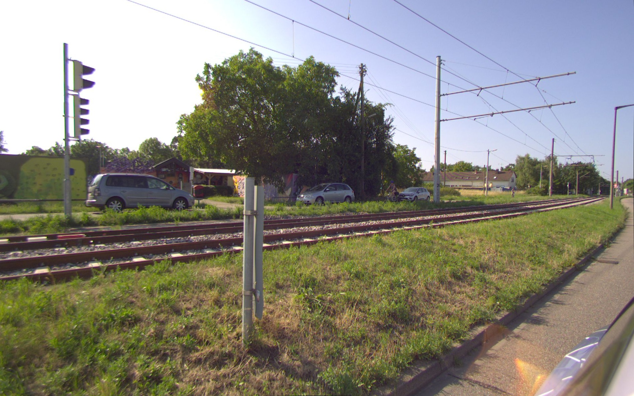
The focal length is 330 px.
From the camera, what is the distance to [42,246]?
6.35 meters

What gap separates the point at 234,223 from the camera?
10.6 m

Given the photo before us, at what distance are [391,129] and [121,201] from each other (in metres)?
23.3

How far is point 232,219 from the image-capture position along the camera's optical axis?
1155 centimetres

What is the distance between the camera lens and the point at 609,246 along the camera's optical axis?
32.5 feet

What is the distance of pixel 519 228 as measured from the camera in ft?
28.7

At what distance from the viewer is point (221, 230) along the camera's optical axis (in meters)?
8.74

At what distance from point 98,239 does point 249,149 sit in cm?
1992

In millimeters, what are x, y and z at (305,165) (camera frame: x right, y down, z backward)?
(-646, -2396, -27907)

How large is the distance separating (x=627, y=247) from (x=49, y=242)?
15.0m

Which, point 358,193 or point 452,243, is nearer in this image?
point 452,243

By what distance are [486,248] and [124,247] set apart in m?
7.05

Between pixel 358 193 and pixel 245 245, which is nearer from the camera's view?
pixel 245 245

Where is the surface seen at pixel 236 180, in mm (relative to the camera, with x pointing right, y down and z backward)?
(-8917, -1611, -38524)

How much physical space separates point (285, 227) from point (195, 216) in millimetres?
3259

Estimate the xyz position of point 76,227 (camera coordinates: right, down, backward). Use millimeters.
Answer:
(-6376, 853, -8854)

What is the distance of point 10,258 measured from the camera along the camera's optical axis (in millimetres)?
5366

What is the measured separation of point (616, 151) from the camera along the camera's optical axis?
27707 millimetres

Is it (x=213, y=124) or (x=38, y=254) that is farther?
(x=213, y=124)

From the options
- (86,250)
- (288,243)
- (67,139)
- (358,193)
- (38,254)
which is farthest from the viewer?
(358,193)

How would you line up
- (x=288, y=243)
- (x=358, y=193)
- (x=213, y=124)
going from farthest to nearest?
(x=358, y=193) → (x=213, y=124) → (x=288, y=243)

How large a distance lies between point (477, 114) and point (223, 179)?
31.0 meters

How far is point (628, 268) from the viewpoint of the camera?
6.94 metres
